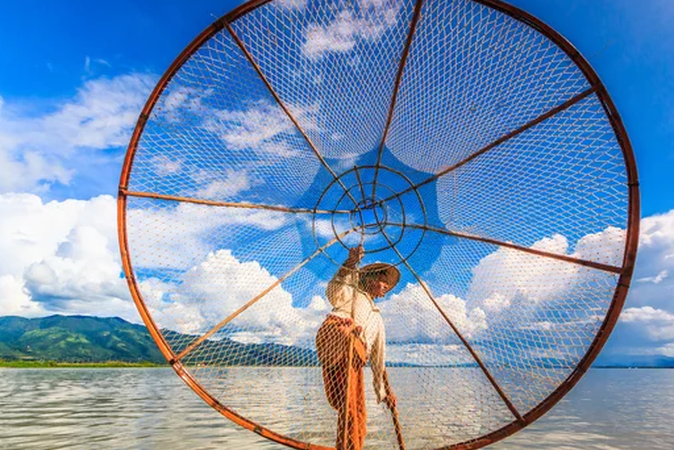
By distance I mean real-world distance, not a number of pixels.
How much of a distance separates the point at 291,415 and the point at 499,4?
12.2 ft

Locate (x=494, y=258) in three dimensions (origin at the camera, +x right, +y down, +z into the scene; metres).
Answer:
(1.34, 0.29, 3.50)

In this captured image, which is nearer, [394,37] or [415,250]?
[394,37]

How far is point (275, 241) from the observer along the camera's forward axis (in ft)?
12.7

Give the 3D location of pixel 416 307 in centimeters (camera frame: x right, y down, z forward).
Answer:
(70, 73, 364)

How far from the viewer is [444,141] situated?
355cm

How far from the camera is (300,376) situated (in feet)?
11.5

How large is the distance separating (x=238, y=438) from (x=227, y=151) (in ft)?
26.9

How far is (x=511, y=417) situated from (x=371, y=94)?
2.62 meters

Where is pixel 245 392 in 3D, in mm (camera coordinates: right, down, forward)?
(-668, 1229, 3058)

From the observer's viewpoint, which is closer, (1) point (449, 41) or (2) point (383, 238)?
(1) point (449, 41)

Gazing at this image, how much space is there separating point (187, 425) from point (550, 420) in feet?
36.9

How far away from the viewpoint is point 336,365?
317 centimetres

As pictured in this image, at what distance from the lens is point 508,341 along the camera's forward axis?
10.5ft

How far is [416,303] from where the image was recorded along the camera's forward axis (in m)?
3.64

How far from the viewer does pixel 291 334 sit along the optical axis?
3.55 metres

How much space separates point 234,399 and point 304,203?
5.88 feet

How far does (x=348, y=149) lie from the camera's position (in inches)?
148

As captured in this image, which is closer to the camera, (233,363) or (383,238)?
(233,363)

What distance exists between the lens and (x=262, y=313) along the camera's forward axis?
11.6 ft

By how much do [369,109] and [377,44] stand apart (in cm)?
53
